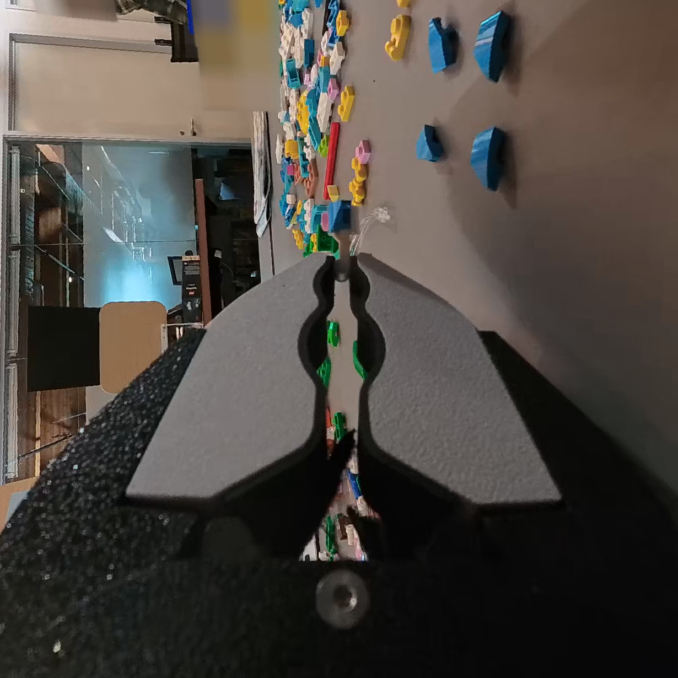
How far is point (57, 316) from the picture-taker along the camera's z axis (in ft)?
5.082

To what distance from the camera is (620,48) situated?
74 mm

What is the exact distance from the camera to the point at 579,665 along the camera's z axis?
0.049 m

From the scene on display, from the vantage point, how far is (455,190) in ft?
0.431

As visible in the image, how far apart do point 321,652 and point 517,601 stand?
0.022m

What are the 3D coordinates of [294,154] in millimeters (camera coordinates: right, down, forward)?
(-34, -141, 319)

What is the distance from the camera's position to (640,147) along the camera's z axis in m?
0.074

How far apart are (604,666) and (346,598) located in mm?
27

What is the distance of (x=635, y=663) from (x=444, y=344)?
5.5 centimetres

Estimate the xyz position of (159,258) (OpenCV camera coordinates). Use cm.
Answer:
(-161.7, -75.1, 391.1)

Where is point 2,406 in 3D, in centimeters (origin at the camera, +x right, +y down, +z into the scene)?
(-258.1, 48.1, 346.4)

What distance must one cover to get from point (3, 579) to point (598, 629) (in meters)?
0.069

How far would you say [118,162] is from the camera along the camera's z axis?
3.854 metres

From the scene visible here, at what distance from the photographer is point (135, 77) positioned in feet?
12.798

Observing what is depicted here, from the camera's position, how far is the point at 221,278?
72.16 inches

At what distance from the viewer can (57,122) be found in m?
3.698

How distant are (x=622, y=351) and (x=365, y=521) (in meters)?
0.172
